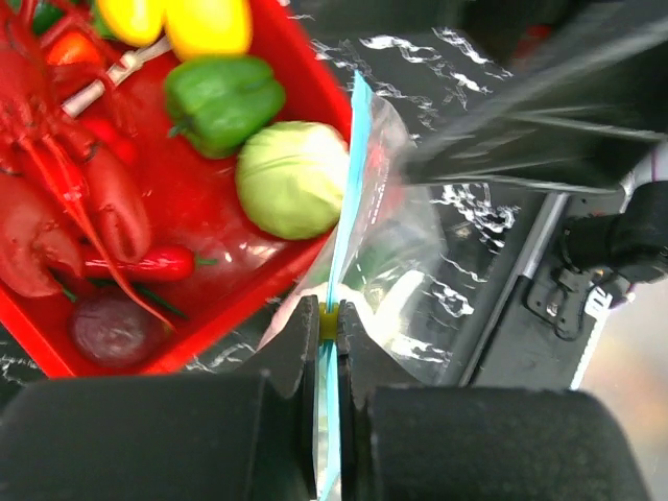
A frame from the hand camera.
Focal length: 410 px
What's the grasp width for the green pepper at (221, 99), in inches? A rough figure will do. Answer in JSON.
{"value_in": 4}
Say the depth of the green pepper at (221, 99). In inches, please. A rough figure will do. Answer in JSON.
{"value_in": 12}
How far is the cabbage at (290, 192) from me, looking through this camera, in inches? A rough figure will do. Answer in JSON.
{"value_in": 12}
